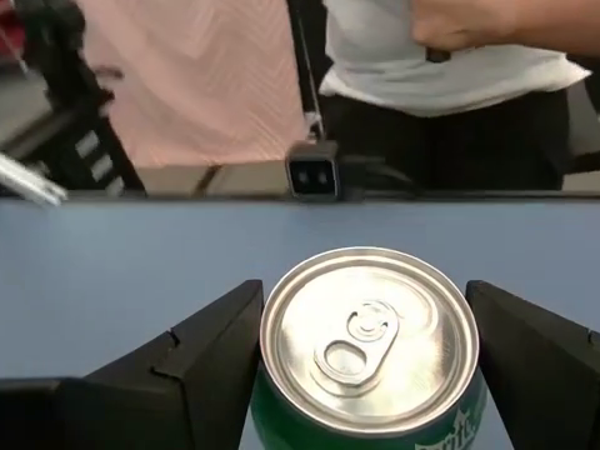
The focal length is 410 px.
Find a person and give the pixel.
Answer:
(450,75)

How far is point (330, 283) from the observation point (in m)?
0.107

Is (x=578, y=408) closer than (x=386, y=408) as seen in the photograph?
Yes

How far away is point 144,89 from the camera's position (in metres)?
1.891

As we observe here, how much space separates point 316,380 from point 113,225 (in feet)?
1.305

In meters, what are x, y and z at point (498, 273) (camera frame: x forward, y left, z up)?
(0.297, -0.151, -0.037)

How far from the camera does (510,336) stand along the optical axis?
80 millimetres

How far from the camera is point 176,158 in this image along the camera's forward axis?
210.2 centimetres

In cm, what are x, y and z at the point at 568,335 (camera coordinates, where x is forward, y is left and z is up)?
(6.8, -4.8, -2.0)

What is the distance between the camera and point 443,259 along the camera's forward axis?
0.318 metres

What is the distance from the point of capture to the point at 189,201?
0.443m

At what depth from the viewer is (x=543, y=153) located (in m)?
0.564

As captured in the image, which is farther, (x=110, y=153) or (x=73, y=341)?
(x=110, y=153)

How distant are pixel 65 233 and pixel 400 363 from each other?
436 mm

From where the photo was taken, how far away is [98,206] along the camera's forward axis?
18.23 inches

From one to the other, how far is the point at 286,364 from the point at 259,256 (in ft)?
0.894

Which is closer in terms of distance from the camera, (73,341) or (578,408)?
(578,408)

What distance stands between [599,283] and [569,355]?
267 mm
